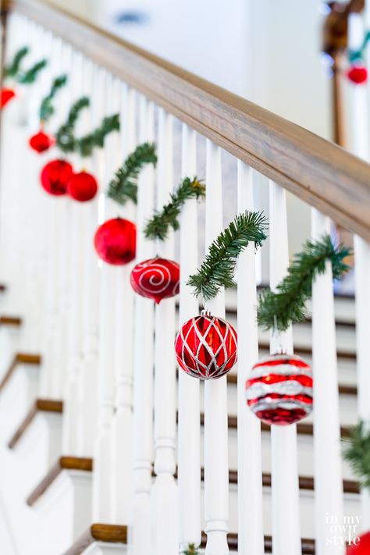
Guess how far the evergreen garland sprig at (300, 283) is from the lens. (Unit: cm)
139.2 cm

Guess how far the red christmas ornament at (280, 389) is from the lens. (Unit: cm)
135.7 cm

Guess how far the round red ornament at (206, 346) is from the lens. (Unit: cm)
151.8 cm

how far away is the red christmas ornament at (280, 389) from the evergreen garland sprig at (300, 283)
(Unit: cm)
11.5 cm

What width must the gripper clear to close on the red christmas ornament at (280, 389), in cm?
7.1 cm

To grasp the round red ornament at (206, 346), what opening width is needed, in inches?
2.7 in

